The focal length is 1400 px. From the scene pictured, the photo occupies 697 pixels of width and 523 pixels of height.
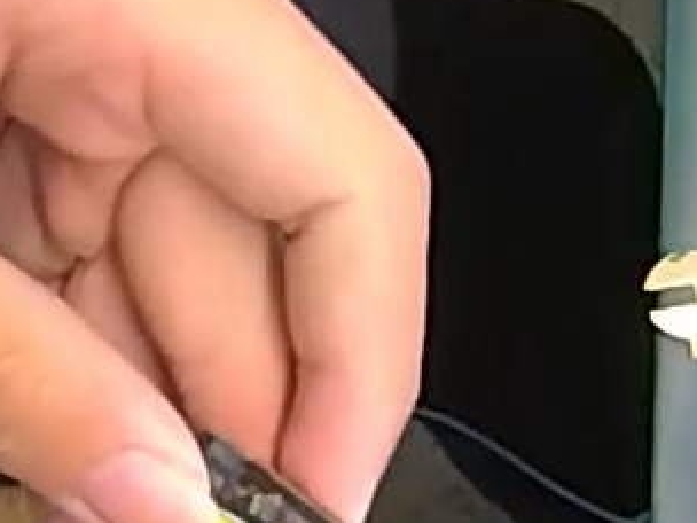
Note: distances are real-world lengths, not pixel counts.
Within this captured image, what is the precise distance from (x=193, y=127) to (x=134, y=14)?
0.015m

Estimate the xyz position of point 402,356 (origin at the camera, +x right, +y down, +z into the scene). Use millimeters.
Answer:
(6, 11, 169)

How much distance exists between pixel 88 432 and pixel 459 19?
404 mm

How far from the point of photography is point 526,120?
53.6cm

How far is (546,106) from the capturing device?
534mm

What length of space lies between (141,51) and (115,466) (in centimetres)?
5.2

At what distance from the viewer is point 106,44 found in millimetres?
158

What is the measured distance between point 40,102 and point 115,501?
0.166 feet

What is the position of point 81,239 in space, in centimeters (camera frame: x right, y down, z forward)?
(-3.7, -0.3, 19.2)

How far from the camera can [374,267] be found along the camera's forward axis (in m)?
0.165

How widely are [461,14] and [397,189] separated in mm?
400

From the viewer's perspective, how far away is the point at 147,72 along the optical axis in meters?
0.159

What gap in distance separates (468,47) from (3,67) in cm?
39.8

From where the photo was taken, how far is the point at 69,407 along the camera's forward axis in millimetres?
169

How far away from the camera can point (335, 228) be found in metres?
0.164

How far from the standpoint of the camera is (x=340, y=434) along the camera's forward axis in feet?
0.564

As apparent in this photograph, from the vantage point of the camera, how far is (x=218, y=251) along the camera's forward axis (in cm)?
18.0

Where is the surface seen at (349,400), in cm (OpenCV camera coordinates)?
(0.0, 1.7, 17.0)
